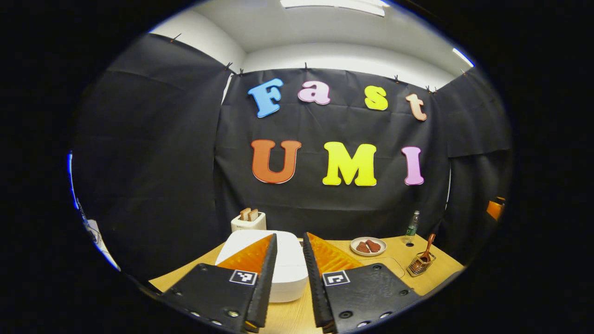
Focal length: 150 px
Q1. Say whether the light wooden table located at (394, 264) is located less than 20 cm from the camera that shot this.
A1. no

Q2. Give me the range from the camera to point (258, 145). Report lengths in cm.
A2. about 94.8 cm

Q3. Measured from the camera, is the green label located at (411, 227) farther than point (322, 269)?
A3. yes

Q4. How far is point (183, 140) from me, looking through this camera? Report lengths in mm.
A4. about 680 mm

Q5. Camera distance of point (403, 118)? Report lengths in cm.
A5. about 81.1 cm

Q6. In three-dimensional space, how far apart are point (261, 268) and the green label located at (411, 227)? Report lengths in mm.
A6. about 894 mm

